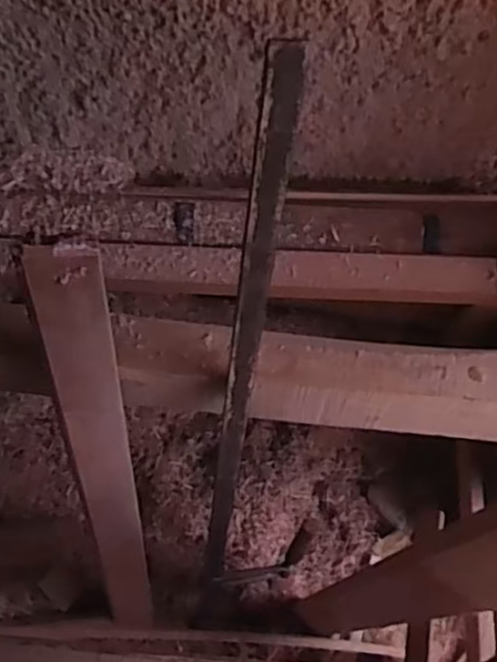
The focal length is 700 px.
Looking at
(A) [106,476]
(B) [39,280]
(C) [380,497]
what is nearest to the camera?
(B) [39,280]

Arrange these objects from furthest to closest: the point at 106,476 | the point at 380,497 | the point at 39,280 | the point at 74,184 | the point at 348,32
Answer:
1. the point at 380,497
2. the point at 74,184
3. the point at 106,476
4. the point at 348,32
5. the point at 39,280

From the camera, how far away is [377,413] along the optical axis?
0.753 metres

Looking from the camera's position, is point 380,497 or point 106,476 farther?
point 380,497

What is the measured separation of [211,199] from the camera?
0.887 metres

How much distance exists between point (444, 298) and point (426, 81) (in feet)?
0.786

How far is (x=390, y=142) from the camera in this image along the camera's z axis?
0.868 m

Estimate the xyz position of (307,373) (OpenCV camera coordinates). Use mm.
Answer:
(61, 46, 724)

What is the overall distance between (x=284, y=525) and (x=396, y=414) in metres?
0.569

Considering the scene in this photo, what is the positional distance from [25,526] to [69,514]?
0.241 ft

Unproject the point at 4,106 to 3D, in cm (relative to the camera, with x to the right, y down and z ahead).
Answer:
(-28.1, -25.4, 83.9)

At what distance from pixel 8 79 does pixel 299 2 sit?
1.079ft

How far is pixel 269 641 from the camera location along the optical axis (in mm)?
1164

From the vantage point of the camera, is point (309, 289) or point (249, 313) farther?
point (309, 289)

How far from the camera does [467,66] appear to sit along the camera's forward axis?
0.751 m

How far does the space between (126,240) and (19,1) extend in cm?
26.9

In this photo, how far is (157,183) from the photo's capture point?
0.945m

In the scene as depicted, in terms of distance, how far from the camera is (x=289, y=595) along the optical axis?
1.216m

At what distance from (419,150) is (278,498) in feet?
2.119

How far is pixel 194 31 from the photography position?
0.727 m

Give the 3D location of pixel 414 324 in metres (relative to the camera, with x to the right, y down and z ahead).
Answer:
(0.306, -0.008, 1.292)

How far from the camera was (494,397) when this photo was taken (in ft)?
2.292

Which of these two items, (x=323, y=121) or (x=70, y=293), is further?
(x=323, y=121)
